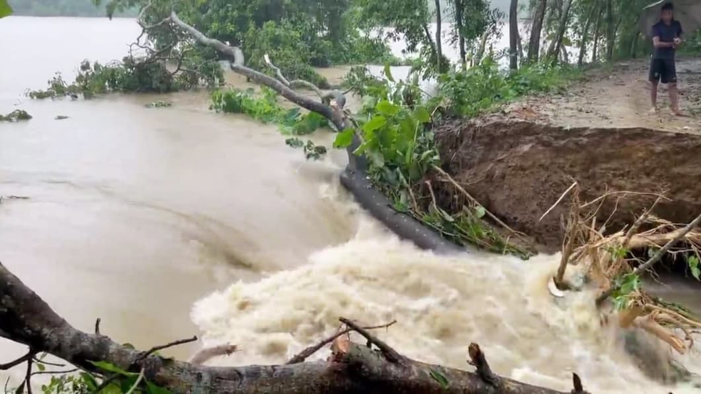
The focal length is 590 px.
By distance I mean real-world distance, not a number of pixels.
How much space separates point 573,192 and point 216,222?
10.7ft

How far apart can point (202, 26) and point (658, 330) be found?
13.7 meters

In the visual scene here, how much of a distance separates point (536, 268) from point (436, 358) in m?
1.54

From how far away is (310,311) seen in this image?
4188 millimetres

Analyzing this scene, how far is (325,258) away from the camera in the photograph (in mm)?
5203

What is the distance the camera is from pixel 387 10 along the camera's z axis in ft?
33.6

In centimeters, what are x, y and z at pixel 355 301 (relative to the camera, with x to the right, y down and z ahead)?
(4, 77, 436)

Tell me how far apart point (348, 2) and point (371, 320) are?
504 inches

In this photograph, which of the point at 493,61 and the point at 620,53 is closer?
the point at 493,61

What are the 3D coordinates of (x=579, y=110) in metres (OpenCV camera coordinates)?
(2.28, -0.86, 5.84)

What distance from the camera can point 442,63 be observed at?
10.4 metres

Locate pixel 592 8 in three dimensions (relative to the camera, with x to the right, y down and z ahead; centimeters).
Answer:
(429, -335, 1041)

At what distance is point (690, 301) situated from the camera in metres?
4.75

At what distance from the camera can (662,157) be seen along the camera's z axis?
4.85 m

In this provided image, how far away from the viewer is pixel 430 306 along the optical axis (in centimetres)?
439

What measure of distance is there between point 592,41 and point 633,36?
973mm

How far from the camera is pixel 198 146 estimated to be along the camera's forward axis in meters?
8.37

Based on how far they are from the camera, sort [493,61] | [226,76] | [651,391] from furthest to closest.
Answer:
[226,76] → [493,61] → [651,391]

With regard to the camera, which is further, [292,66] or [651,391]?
[292,66]

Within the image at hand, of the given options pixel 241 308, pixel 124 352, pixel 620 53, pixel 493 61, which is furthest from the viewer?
pixel 620 53

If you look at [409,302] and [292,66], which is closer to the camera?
[409,302]

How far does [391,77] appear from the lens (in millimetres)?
6738

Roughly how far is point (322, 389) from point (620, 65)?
361 inches
